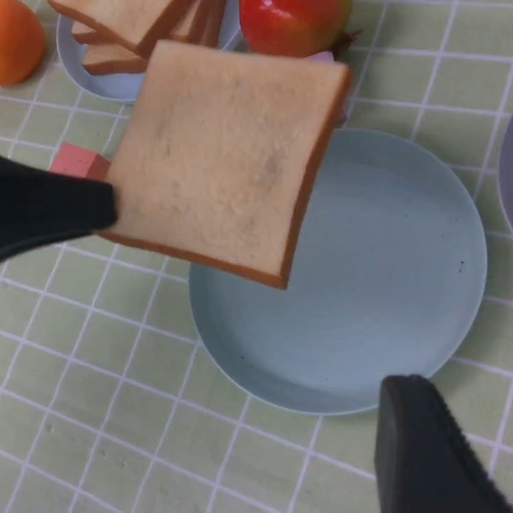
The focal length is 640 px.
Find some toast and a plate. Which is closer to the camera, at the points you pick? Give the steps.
Toast: at (221, 148), depth ≈ 33.7 cm
Plate: at (370, 315), depth ≈ 40.0 cm
Depths: 33.7 < 40.0
Answer: toast
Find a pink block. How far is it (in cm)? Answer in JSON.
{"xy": [79, 162], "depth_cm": 49.7}
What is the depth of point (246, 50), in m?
0.509
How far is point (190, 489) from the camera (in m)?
0.412
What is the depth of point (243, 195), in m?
0.323
